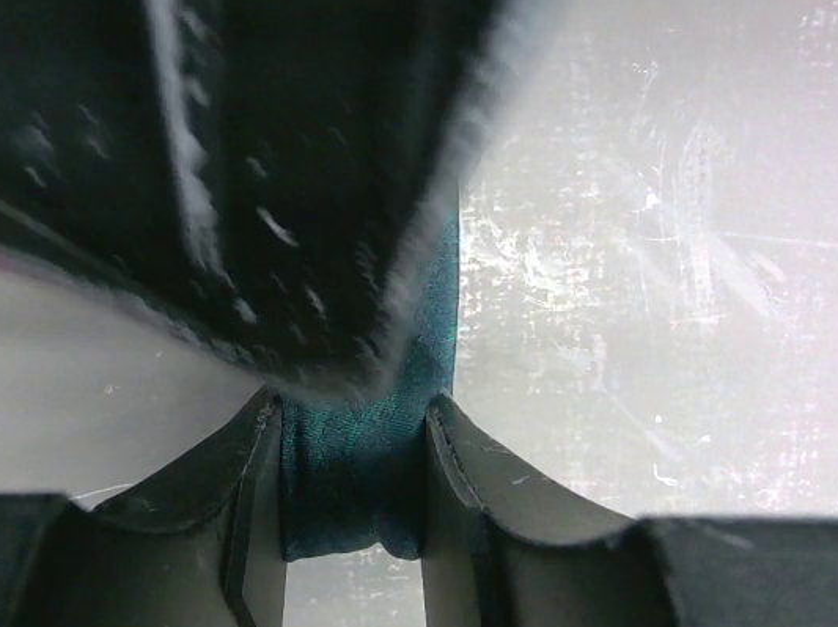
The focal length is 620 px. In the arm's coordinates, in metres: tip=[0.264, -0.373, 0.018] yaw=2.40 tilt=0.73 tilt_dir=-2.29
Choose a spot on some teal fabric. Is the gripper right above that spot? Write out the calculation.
Teal fabric: pixel (354, 461)
Where the gripper would land: (354, 391)
Gap right in the picture ≈ 0.000 m
Gap up in the picture ≈ -0.006 m
Picture right, in the arm's axes = (cos(yaw), sin(yaw)) = (cos(2.40), sin(2.40)) = (-0.737, 0.675)
Picture up, in the arm's axes = (-sin(yaw), cos(yaw)) = (-0.675, -0.737)
Move = gap right · picture right + gap up · picture up = 0.000 · (-0.737, 0.675) + (-0.006) · (-0.675, -0.737) = (0.004, 0.004) m
Goal = tip + move = (0.264, -0.373) + (0.004, 0.004) = (0.268, -0.369) m
Length of the move = √(0.004² + 0.004²) = 0.006 m
Lined up (within 0.02 m)? 0.006 < 0.02, so yes
